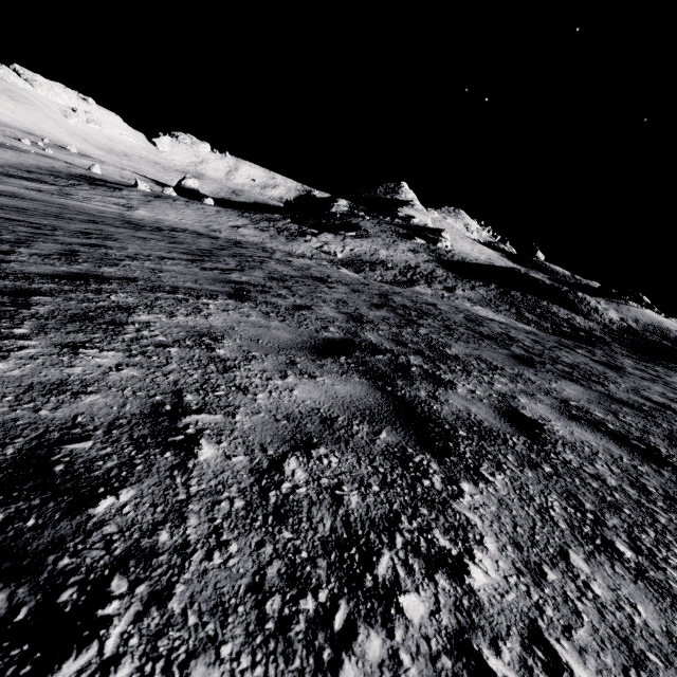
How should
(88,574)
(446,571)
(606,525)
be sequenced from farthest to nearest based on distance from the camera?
(606,525) > (446,571) > (88,574)

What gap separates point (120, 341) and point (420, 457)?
1.99 metres

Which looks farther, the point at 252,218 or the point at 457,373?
the point at 252,218

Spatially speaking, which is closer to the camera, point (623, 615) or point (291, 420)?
point (623, 615)

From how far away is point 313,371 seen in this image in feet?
8.91

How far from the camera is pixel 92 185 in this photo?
29.8m

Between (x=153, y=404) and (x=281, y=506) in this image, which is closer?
(x=281, y=506)

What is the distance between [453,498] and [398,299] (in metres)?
11.3

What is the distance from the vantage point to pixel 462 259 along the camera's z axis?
4622 centimetres

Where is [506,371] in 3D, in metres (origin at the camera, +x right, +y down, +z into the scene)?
(2.37, 0.47, 4.78)

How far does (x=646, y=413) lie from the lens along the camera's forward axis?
4.38 meters

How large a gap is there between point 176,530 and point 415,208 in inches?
2934

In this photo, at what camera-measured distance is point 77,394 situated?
1.46 m

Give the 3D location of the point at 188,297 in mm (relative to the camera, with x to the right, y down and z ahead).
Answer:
(-1884, -513, 4262)

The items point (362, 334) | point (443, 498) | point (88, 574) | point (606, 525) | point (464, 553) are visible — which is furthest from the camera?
point (362, 334)

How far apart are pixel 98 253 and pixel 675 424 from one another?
9.31 m

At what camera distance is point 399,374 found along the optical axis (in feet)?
11.0

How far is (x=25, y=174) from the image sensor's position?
2617 cm

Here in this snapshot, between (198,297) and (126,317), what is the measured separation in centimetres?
177

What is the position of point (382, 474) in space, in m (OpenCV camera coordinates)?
(0.20, 0.61, 1.52)

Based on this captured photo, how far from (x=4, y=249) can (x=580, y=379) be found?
902 centimetres

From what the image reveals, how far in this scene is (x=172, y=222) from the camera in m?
24.4

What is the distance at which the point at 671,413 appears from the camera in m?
4.74
